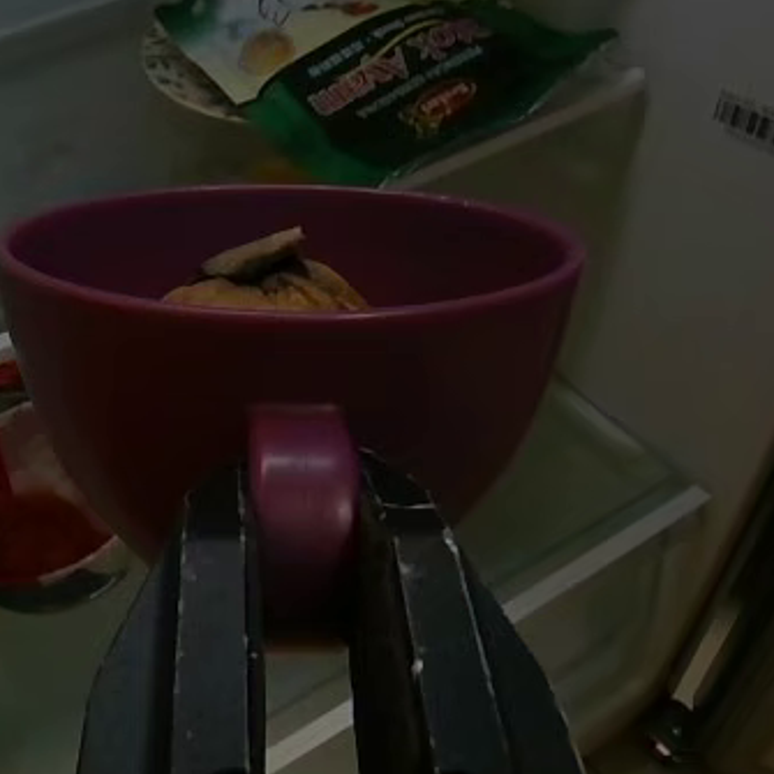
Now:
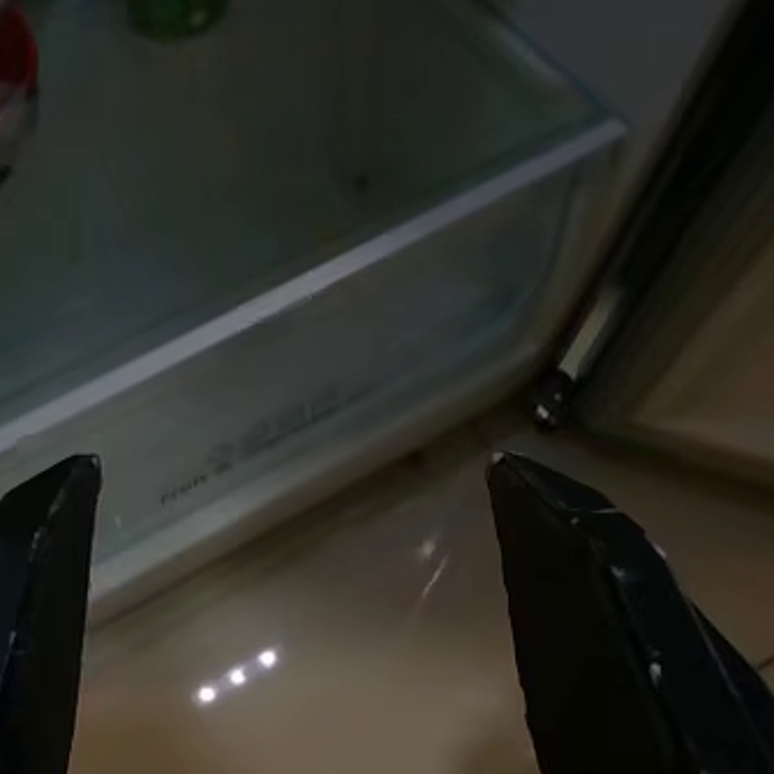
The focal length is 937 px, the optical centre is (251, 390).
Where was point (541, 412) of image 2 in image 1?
[661, 749]
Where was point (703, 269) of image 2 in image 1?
out of view
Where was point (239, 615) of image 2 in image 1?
out of view
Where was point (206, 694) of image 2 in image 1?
out of view
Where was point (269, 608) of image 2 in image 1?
out of view
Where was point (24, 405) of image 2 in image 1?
out of view
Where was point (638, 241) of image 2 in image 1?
[739, 588]
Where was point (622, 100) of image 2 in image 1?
[702, 467]
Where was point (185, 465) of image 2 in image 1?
out of view
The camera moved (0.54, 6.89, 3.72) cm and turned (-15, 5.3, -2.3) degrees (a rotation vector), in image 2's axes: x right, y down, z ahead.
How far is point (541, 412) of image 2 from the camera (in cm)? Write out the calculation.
Match in image 1: (661, 749)
Lens distortion: small
Corrected for the turn = (661, 749) rotated by (15, -5.3, 2.3) degrees = (531, 493)
Disparity in y = 493 - 412 = 81 px
Pixels from centre = 493 - 390 = 103 px
Depth = (focal length * move down - pixels from centre * move ahead) / disparity = (937 * 6.89 - 103 * 3.72) / 81 = (6455.93 - 383.16) / 81 = 6072.77 / 81 = 75.0 cm
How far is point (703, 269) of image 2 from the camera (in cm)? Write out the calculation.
Match in image 1: out of view, so can't triangulate
Depth ≈ 53.8 cm
